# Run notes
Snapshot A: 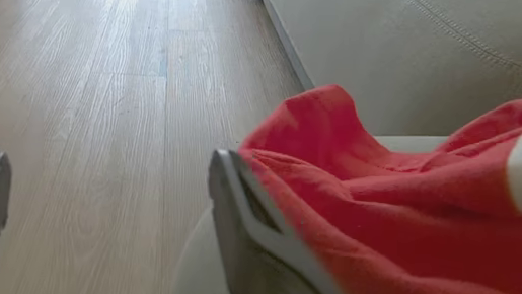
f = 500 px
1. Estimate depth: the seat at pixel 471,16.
62.4 centimeters
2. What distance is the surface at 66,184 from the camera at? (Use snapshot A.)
80.1 centimeters
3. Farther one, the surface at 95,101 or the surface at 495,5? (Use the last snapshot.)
the surface at 95,101
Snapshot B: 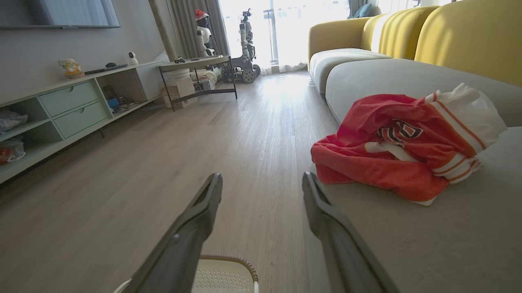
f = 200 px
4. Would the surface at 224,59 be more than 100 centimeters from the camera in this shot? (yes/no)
yes
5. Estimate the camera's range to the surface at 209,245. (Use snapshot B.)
69.2 centimeters
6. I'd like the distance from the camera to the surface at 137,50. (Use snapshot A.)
128.9 centimeters
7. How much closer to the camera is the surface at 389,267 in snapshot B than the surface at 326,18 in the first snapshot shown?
69.9 centimeters
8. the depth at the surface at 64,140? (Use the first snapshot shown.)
90.0 centimeters
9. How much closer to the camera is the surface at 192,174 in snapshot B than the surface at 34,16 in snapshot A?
30.0 centimeters
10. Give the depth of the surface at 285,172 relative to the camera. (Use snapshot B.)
100.5 centimeters
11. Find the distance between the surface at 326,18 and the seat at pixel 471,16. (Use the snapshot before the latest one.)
32.8 centimeters
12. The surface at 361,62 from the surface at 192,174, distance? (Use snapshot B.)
130.1 centimeters
